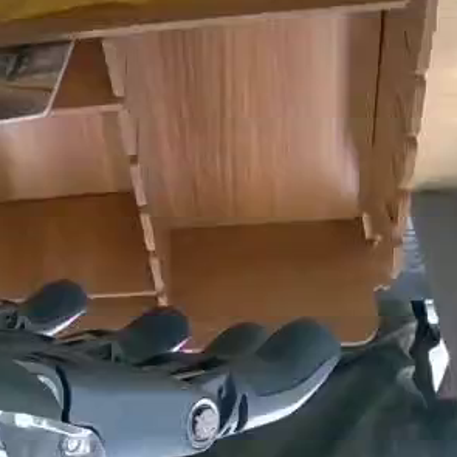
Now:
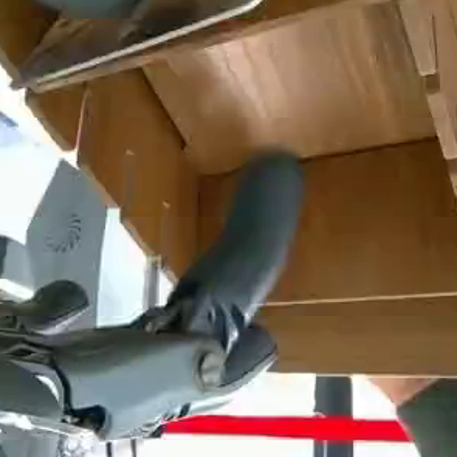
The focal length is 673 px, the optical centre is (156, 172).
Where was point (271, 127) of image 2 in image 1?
[29, 176]
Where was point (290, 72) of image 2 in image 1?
[46, 138]
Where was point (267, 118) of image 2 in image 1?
[26, 169]
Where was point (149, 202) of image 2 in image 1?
out of view
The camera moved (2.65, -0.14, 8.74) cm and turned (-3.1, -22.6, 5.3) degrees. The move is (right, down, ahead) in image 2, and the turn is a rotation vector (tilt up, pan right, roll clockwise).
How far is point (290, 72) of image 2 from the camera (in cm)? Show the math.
Same point in image 1: (46, 138)
Lens distortion: small
With the camera's turn undone = (46, 138) rotated by (3.1, 22.6, -5.3) degrees = (311, 98)
Shift in y = 98 − 72 = 26 px
Pixels from centre = 98 − 172 = -74 px
Depth = (focal length × move down − pixels from centre × move ahead) ÷ shift = (673 × (-0.14) − (-74) × 8.74) ÷ 26 = (-94.22 − (-646.76)) ÷ 26 = 552.54 ÷ 26 = 21.3 cm
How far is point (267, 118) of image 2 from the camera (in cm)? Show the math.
Same point in image 1: (26, 169)
Lens distortion: small
With the camera's turn undone = (26, 169) rotated by (3.1, 22.6, -5.3) degrees = (293, 132)
Shift in x = 293 − 267 = 26 px
Pixels from centre = 293 − 156 = 137 px
Depth = (focal length × move right − pixels from centre × move ahead) ÷ shift = (673 × 2.65 − 137 × 8.74) ÷ 26 = (1783.45 − 1197.38) ÷ 26 = 586.07 ÷ 26 = 22.5 cm
